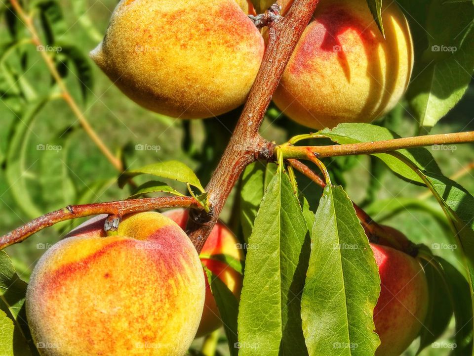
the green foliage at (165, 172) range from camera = 12 inches
